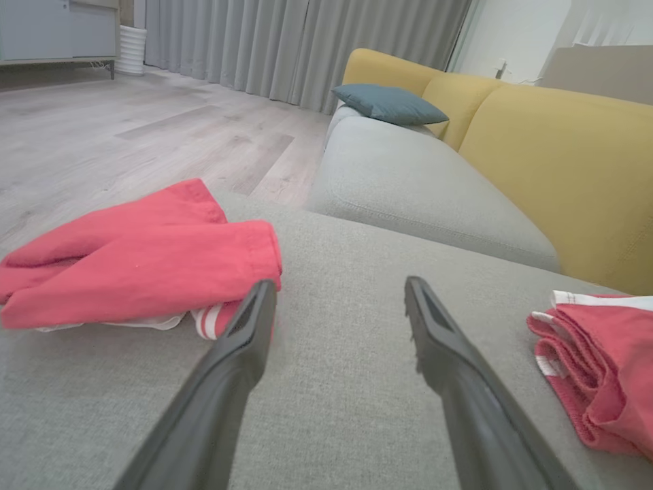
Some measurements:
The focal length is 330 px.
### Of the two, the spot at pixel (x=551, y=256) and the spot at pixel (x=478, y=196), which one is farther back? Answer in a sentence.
Depth comparison of the spot at pixel (x=551, y=256) and the spot at pixel (x=478, y=196): the farther is the spot at pixel (x=478, y=196).

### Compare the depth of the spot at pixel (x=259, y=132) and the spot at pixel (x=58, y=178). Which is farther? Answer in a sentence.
Comparing how far the spot at pixel (x=259, y=132) and the spot at pixel (x=58, y=178) are from the camera, the farther is the spot at pixel (x=259, y=132).

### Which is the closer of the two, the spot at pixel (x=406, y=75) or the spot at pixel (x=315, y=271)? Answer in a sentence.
Between the spot at pixel (x=406, y=75) and the spot at pixel (x=315, y=271), the one that comes first in depth is the spot at pixel (x=315, y=271).

